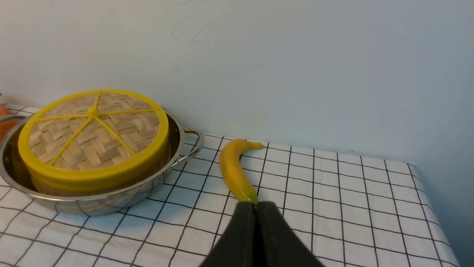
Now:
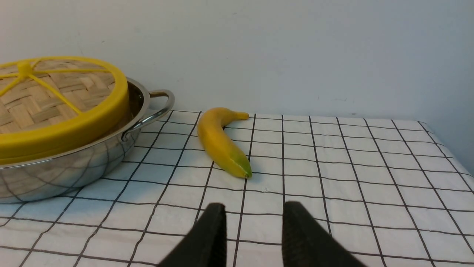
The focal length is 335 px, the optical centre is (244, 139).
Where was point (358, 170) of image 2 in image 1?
[344, 210]
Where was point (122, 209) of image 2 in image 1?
[160, 227]
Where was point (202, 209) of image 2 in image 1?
[218, 234]
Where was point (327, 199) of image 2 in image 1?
[314, 235]
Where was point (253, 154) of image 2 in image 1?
[262, 185]
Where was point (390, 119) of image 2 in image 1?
[383, 159]
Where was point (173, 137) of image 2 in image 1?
[199, 162]
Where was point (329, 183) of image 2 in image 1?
[318, 220]
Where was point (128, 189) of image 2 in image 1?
[165, 210]
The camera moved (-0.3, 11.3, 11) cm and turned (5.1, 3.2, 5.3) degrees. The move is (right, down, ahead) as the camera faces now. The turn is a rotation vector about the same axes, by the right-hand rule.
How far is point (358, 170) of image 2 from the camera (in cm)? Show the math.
In image 1: (344, 210)
Lens distortion: small
Corrected for the turn = (344, 210) rotated by (-5.1, -3.2, -5.3) degrees = (333, 232)
Parallax in y = 232 − 170 = 62 px
Pixels from centre = 232 − 139 = 93 px
Depth = (focal length × move down − pixels from centre × move ahead) ÷ parallax = (335 × 11.3 − 93 × 11) ÷ 62 = (3785.5 − 1023) ÷ 62 = 2762.5 ÷ 62 = 44.6 cm
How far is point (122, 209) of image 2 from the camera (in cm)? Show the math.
In image 1: (160, 227)
Lens distortion: small
Corrected for the turn = (160, 227) rotated by (-5.1, -3.2, -5.3) degrees = (147, 270)
Parallax in y = 270 − 209 = 61 px
Pixels from centre = 270 − 139 = 131 px
Depth = (focal length × move down − pixels from centre × move ahead) ÷ parallax = (335 × 11.3 − 131 × 11) ÷ 61 = (3785.5 − 1441) ÷ 61 = 2344.5 ÷ 61 = 38.4 cm
